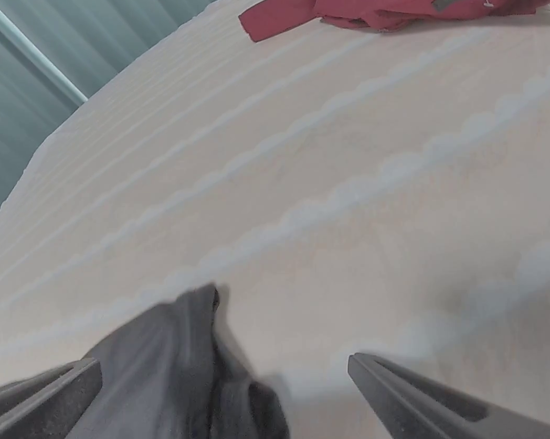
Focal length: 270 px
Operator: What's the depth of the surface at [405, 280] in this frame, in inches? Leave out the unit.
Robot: 4.3
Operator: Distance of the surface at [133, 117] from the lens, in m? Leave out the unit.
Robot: 0.401
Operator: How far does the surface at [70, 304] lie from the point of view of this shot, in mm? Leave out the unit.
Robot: 190
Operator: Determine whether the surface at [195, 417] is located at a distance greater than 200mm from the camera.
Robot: No
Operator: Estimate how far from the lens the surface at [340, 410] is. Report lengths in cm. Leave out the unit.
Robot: 9.0
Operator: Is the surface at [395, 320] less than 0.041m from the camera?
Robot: No
